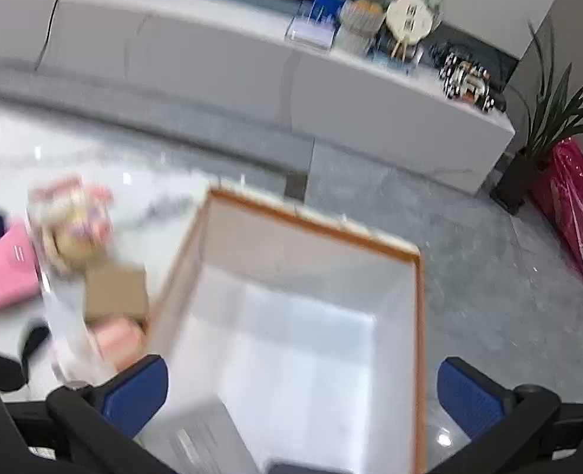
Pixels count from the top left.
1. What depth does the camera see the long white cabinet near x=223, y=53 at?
131.1 centimetres
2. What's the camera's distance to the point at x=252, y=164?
130.1 centimetres
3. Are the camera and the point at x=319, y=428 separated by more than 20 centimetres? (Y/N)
Y
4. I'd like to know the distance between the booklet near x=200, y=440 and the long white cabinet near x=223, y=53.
123.3 centimetres
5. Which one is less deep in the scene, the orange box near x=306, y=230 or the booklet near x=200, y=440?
the booklet
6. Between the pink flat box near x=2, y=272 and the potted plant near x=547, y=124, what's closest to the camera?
the pink flat box
